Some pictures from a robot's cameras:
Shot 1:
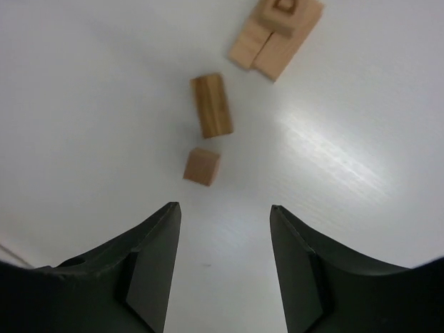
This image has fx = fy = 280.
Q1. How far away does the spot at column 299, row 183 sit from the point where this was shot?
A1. 298 mm

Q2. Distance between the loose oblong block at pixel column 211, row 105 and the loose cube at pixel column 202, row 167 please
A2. 61 mm

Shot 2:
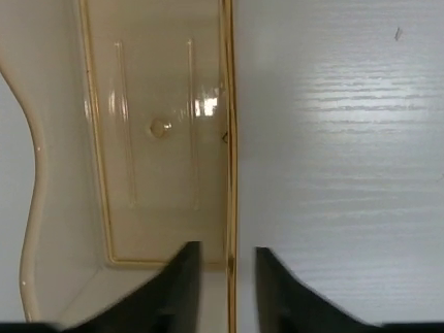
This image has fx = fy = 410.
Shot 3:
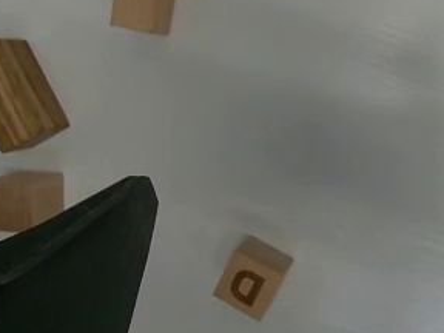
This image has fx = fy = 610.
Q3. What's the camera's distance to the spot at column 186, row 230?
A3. 372 mm

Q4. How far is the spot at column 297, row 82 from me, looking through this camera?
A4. 337 mm

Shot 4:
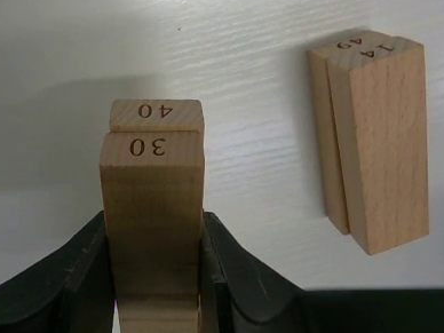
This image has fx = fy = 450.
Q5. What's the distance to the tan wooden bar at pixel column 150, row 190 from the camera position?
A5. 107 mm

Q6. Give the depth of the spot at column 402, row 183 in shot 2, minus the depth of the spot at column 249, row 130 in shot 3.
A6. -166 mm

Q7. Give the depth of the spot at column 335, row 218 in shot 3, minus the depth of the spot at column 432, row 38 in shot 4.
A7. 173 mm

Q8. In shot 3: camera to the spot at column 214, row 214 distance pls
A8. 365 mm

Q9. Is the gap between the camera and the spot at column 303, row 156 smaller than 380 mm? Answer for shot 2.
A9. Yes

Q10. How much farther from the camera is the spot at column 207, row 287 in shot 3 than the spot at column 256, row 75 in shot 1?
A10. 88 mm

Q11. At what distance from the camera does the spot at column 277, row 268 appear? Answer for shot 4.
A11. 201 mm

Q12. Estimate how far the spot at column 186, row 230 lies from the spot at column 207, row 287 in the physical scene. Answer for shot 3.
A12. 36 mm

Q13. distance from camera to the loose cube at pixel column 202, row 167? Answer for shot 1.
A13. 281 mm

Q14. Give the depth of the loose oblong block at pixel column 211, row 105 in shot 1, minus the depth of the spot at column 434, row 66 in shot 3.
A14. -42 mm

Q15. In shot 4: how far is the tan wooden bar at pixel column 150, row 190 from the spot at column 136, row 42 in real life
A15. 57 mm

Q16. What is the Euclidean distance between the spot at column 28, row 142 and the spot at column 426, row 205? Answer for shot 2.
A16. 192 mm

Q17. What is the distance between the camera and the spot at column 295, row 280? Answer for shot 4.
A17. 208 mm

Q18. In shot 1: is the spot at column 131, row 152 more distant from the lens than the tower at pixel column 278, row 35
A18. Yes

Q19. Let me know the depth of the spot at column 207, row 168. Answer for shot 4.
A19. 168 mm

